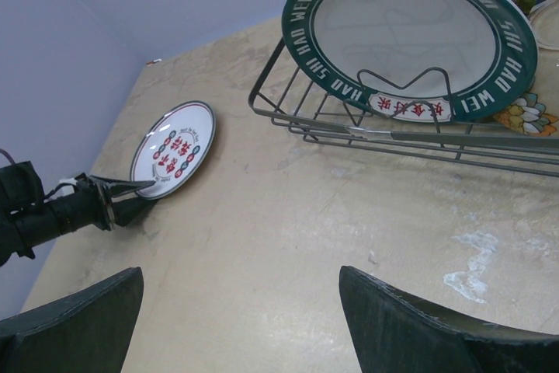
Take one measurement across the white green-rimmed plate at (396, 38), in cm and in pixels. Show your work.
Real size: about 19.8 cm
Opposite edges: (296, 61), (536, 61)
Size in the image = 536 - 296 = 240 px
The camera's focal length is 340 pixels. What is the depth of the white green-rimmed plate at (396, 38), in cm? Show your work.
Depth = focal length * real size / size in the image = 340 * 19.8 / 240 = 28.1 cm
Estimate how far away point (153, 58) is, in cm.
88.6
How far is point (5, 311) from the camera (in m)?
0.683
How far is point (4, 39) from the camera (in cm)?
67.3
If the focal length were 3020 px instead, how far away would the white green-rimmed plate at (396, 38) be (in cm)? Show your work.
Depth = focal length * real size / size in the image = 3020 * 19.8 / 240 = 249.2 cm
